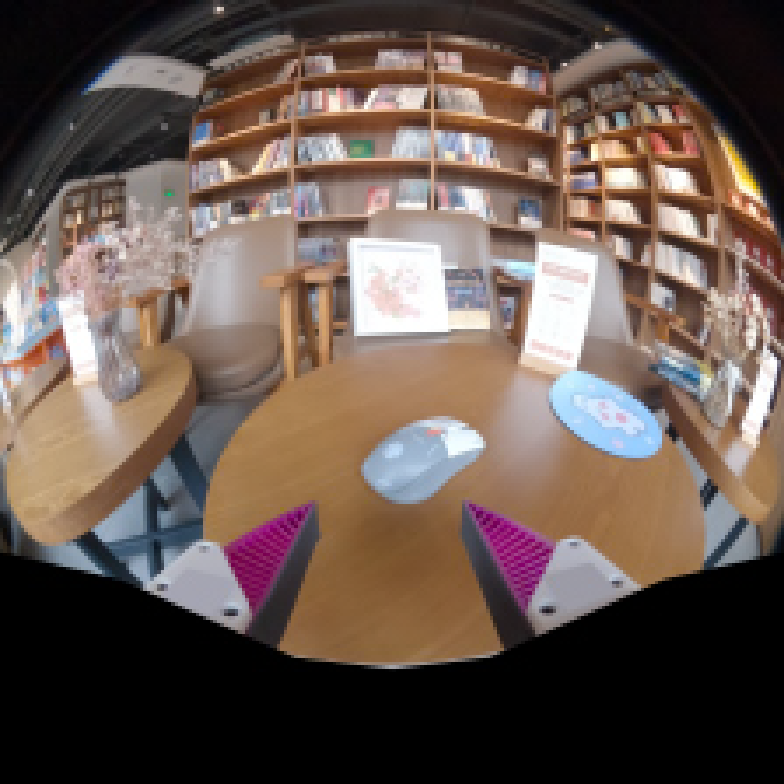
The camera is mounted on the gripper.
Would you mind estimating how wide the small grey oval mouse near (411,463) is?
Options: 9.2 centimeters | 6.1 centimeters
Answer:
6.1 centimeters
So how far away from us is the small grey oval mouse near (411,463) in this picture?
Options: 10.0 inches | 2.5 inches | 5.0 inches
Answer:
10.0 inches
